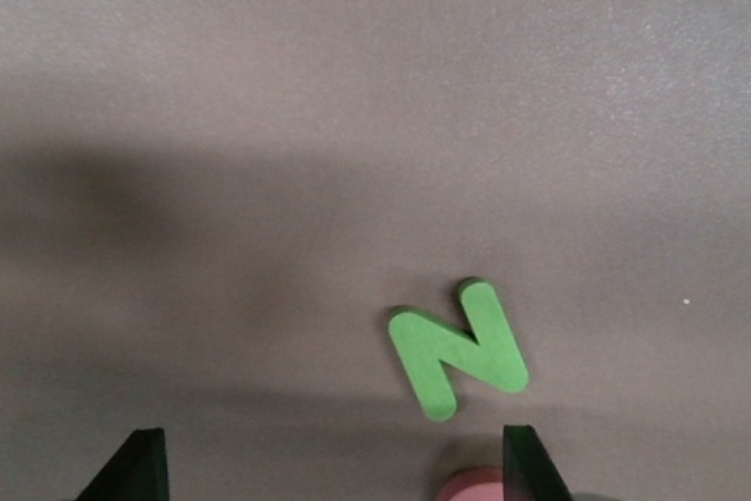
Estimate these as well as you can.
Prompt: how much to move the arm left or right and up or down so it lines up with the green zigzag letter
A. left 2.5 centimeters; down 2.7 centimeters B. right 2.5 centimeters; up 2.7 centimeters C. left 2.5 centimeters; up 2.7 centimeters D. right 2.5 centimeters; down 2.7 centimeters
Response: B.

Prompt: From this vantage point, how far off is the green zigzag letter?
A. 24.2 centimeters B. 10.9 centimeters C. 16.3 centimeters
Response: C.

